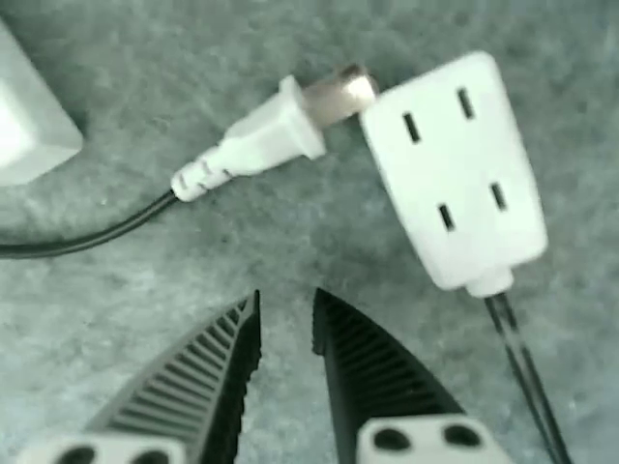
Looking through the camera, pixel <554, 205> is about 114 millimeters away.
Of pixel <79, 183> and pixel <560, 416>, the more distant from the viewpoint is pixel <560, 416>.
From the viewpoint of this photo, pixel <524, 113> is 104 millimeters away.
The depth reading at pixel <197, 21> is 96 millimeters.
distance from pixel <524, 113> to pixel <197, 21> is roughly 78 millimeters
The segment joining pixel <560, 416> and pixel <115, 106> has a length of 165 millimeters.
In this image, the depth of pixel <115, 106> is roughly 104 millimeters.
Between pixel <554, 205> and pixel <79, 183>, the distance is 122 millimeters.
